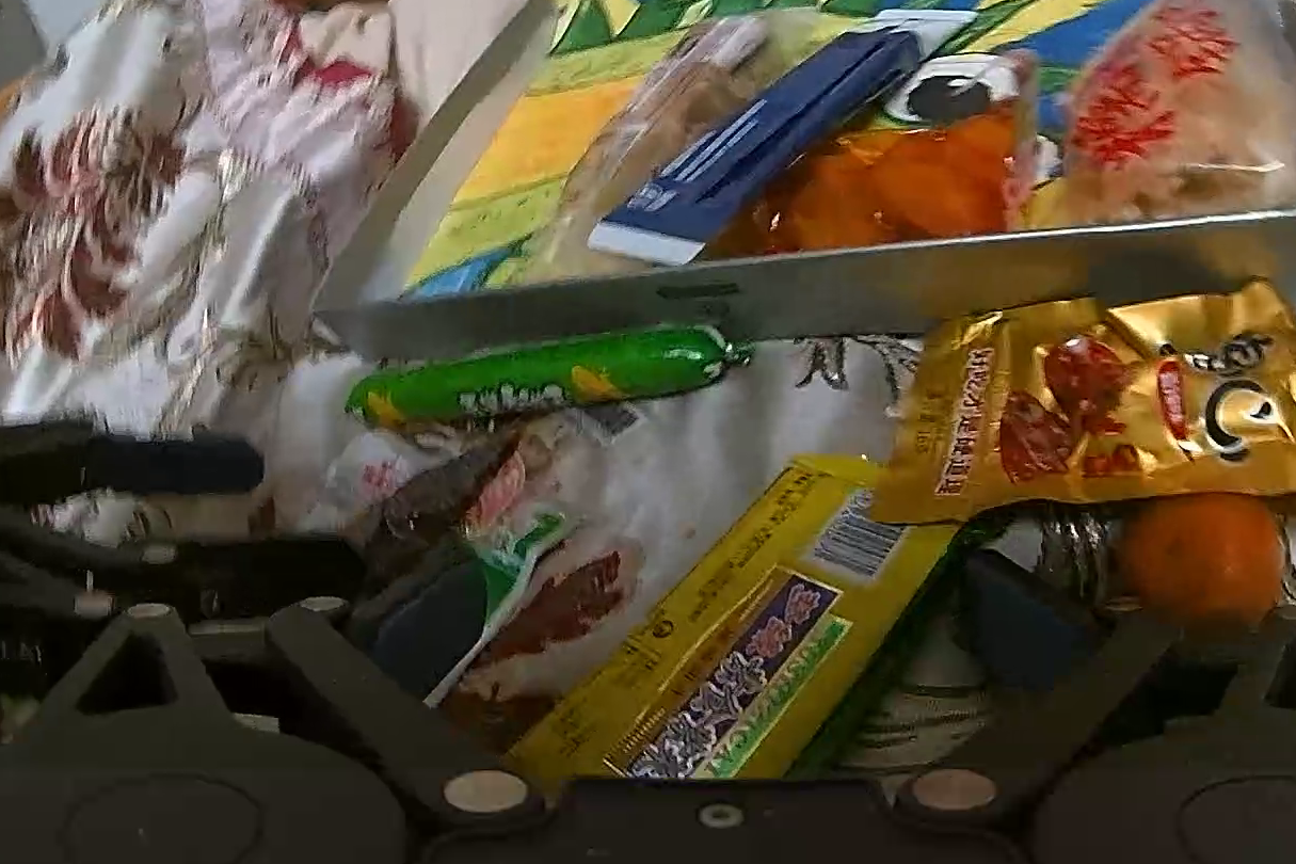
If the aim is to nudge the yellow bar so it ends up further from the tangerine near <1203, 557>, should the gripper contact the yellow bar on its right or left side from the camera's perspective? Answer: right
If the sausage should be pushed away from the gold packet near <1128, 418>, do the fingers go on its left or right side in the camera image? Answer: right
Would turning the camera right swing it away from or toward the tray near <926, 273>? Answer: toward
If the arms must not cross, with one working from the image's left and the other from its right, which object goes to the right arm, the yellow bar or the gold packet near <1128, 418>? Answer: the gold packet
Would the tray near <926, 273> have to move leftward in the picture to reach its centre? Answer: yes
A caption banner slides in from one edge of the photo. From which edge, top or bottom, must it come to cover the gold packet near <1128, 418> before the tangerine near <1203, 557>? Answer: top
